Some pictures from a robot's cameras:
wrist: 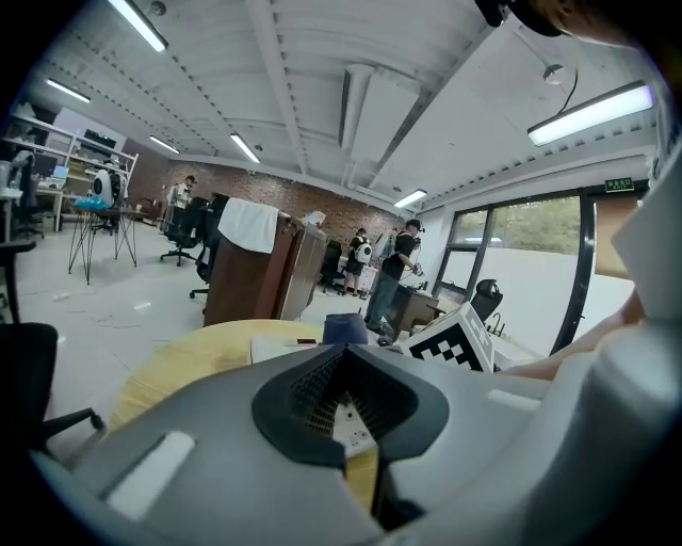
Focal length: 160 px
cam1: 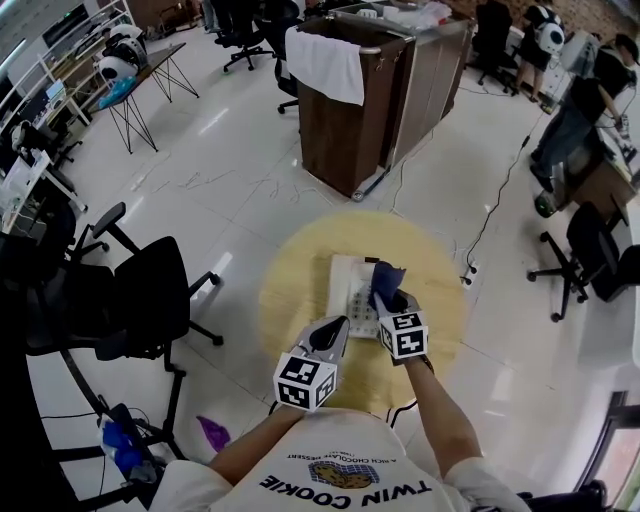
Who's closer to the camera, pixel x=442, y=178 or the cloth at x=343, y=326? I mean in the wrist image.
cloth at x=343, y=326
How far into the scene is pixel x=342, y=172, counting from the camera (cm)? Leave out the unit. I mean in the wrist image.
362
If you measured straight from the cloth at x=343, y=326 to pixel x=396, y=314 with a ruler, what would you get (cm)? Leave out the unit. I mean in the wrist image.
214
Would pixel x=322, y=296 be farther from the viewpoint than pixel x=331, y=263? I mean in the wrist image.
Nope
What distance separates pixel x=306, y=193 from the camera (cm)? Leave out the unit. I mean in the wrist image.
404
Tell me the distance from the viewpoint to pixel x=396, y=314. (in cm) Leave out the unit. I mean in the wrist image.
216
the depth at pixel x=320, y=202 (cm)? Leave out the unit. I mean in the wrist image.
410
